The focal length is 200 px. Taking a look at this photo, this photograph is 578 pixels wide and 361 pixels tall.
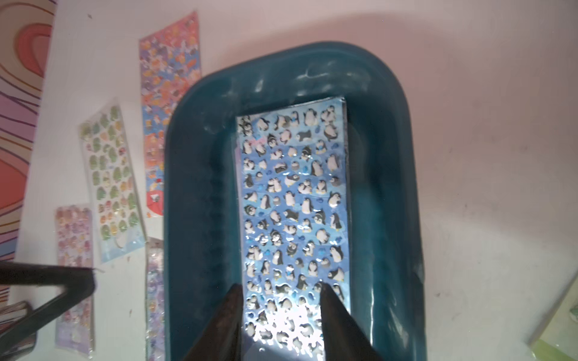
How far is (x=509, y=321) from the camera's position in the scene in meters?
0.13

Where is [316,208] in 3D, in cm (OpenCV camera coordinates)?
(3.2, 2.3, 17.4)

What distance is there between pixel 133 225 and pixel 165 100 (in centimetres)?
15.7

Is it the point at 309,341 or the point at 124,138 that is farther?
the point at 124,138

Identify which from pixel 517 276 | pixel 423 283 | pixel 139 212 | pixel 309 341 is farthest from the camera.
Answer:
pixel 139 212

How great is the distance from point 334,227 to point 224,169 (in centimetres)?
11.9

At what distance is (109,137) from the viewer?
0.957 ft

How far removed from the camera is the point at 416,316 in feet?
0.33

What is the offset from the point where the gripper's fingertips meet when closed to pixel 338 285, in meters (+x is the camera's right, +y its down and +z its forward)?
(0.047, 0.028, 0.068)

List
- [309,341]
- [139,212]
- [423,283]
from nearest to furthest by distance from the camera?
1. [423,283]
2. [309,341]
3. [139,212]

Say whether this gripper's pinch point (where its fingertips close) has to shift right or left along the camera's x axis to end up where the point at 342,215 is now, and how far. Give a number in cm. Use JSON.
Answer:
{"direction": "right", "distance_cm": 5.0}

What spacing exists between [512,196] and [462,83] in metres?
0.08

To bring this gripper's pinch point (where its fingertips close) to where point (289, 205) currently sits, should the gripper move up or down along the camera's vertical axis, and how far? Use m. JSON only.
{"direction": "up", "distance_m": 0.029}

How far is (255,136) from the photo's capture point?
0.20 metres

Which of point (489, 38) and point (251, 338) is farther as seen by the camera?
point (251, 338)

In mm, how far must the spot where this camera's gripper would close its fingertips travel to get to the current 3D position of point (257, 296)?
111

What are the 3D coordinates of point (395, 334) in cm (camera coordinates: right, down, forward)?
(7.1, 8.8, 12.3)

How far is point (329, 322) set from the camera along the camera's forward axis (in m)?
0.08

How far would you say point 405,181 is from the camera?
105 millimetres

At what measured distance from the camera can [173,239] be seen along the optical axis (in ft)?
0.54

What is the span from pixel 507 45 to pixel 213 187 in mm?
243

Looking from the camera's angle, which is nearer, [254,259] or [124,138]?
[254,259]

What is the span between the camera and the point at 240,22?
0.22 m

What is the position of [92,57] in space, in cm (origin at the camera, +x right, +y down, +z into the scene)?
(-29.1, -17.9, 31.4)

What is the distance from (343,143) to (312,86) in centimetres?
4.9

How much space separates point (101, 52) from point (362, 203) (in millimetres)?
417

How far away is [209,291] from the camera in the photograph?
0.602 feet
